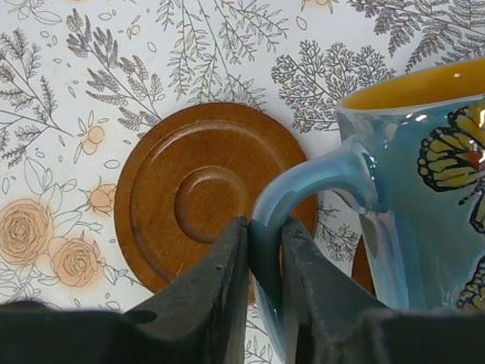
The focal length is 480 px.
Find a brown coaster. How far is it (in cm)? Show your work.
Position in the image: (203, 163)
Edge pixels: (119, 243), (266, 114)
Span in pixels = sqrt((266 - 119)^2 + (243 - 114)^2) = 196 px
Physical span: about 10.4 cm
Depth = focal length * physical span / span in pixels = 480 * 10.4 / 196 = 25.5 cm
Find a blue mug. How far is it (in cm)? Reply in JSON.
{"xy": [478, 169], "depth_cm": 13.3}
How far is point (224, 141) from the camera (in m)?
0.25
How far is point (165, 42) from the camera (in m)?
0.28
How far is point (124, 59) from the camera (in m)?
0.28
